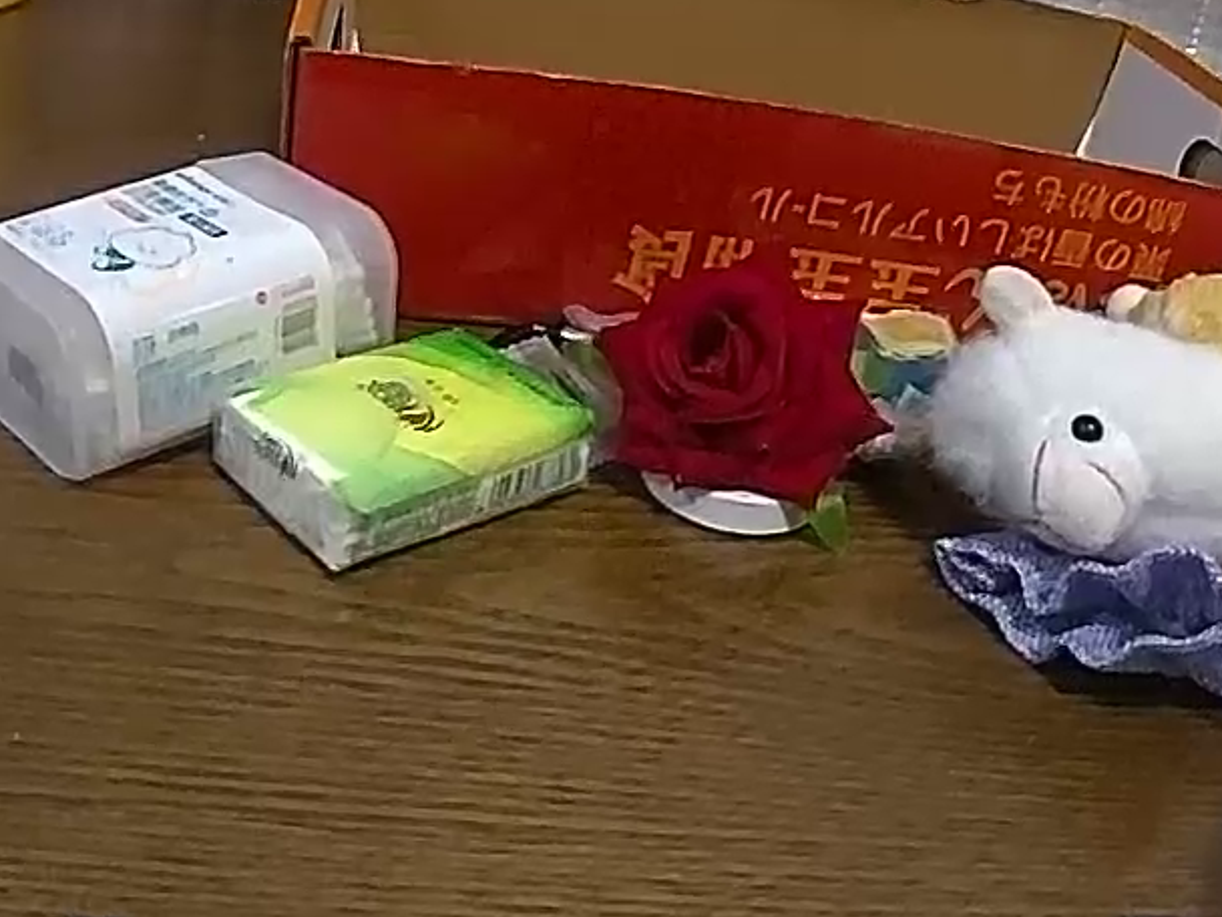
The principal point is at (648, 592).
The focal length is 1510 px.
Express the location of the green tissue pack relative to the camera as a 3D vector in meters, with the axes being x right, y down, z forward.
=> [-0.043, -0.025, 0.300]
